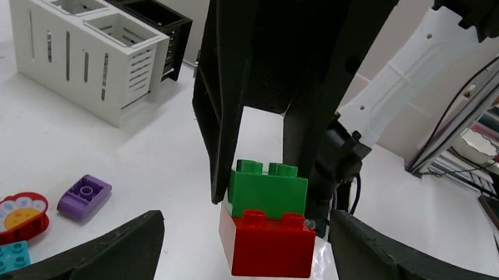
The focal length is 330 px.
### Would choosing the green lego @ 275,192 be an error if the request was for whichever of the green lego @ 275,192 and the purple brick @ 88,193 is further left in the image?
Yes.

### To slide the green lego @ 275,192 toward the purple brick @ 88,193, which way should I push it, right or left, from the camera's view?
Left.

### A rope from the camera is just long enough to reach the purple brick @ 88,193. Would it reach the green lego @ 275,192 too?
Yes.

